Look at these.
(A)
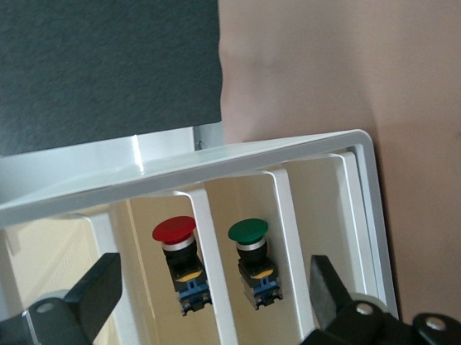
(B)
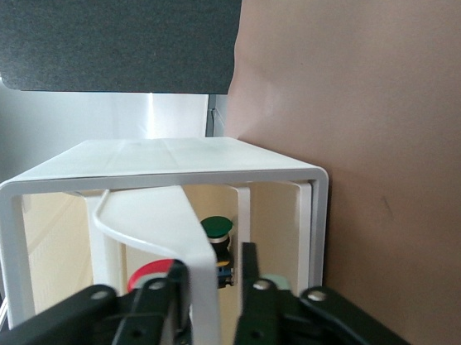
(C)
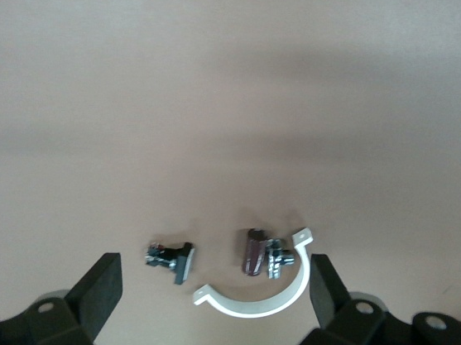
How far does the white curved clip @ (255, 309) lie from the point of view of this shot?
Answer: 48.9 cm
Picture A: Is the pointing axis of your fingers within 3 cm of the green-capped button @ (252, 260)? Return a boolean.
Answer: false
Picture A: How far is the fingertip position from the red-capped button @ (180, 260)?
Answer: 11.7 cm
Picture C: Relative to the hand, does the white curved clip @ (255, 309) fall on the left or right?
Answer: right
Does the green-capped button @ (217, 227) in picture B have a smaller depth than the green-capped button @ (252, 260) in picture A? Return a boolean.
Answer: false
